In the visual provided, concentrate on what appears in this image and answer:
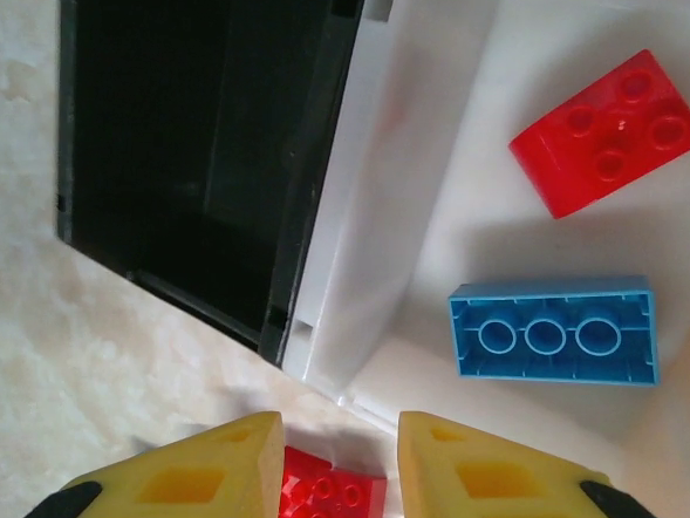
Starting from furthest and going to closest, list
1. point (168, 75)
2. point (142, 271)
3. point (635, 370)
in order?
point (142, 271) → point (168, 75) → point (635, 370)

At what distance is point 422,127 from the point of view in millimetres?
147

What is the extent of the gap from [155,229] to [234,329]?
6.9 centimetres

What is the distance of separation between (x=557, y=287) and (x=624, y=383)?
0.036 meters

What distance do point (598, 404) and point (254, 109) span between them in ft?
0.644

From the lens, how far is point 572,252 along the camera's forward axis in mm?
172

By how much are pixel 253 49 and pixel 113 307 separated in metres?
0.204

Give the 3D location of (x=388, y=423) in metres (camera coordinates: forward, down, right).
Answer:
(0.178, 0.064, 0.017)

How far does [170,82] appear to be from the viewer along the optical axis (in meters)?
0.202

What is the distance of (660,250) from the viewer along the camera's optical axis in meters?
0.158

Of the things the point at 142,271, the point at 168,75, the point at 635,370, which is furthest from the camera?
the point at 142,271

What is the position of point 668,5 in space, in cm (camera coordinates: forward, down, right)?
(14.4, -7.9, 10.1)

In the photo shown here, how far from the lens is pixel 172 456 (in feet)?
0.232

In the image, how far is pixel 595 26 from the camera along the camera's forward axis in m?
0.154

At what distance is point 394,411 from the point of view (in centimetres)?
17.8

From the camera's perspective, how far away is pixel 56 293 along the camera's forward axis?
13.72 inches

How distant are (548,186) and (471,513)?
127 millimetres

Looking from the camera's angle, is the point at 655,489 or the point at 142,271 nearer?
the point at 655,489

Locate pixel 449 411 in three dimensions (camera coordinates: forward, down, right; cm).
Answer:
(21.1, 7.0, 4.8)

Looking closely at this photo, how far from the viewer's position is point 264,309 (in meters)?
0.209

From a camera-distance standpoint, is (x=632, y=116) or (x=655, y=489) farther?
(x=655, y=489)

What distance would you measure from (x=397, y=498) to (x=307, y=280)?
0.516ft

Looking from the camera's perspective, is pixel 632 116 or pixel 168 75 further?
pixel 168 75
